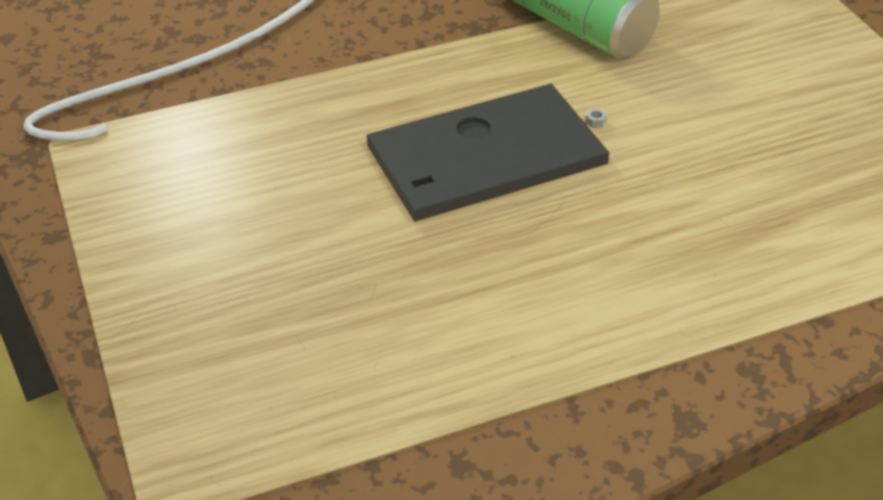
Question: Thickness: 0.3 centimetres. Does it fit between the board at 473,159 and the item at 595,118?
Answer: Yes

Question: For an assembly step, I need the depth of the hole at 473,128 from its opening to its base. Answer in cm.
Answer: 0.4 centimetres

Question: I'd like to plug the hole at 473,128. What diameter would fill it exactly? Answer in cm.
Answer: 2.4 centimetres

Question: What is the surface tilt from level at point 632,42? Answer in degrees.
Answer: 90°

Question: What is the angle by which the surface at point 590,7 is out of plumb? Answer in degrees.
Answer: 32°

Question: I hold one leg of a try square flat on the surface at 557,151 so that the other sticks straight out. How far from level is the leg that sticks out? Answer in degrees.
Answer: 90°

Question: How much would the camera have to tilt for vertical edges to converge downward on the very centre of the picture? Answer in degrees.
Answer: 46°

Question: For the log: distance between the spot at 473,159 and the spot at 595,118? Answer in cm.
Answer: 9.8 centimetres

